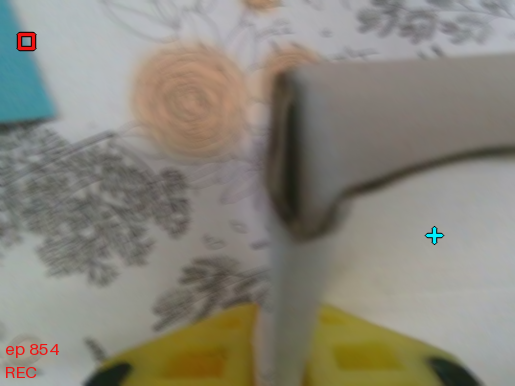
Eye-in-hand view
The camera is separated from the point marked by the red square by 12 cm.
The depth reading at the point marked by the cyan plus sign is 14 cm.
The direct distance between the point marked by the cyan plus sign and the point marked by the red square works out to 15 cm.
